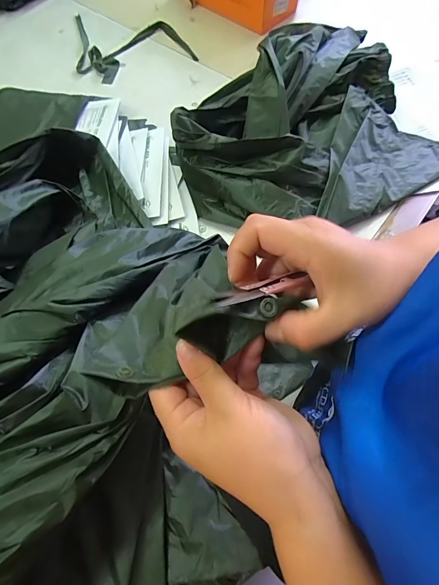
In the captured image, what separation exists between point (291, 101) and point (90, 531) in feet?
2.336

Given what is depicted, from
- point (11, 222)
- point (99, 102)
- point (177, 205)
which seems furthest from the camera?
point (99, 102)

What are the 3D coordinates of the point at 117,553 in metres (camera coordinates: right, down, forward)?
(-0.113, 0.290, 0.354)

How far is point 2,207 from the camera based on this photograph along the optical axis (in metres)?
0.431

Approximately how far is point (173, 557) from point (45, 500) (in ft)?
0.594

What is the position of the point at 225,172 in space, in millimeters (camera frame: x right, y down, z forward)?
(11, -200, 529)

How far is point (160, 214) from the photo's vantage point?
1.779 feet

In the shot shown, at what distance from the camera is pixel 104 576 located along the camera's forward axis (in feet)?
1.146

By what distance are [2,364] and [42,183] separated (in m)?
0.299

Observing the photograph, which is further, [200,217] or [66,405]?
[200,217]

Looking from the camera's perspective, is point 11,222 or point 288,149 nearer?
point 11,222

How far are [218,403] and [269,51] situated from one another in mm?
559

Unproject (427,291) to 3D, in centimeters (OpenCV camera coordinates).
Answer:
(12.0, -0.1, 18.3)

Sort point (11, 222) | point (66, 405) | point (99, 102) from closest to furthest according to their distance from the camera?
point (66, 405) < point (11, 222) < point (99, 102)

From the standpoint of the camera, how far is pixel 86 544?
13.78 inches

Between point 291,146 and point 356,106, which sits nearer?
point 291,146

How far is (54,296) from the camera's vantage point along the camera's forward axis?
13.41 inches

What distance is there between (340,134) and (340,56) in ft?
0.530

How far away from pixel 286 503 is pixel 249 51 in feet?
3.101

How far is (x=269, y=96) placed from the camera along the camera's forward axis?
532 mm

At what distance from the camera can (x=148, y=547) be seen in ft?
1.197

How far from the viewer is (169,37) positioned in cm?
76.7

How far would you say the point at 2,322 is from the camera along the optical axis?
32.0cm
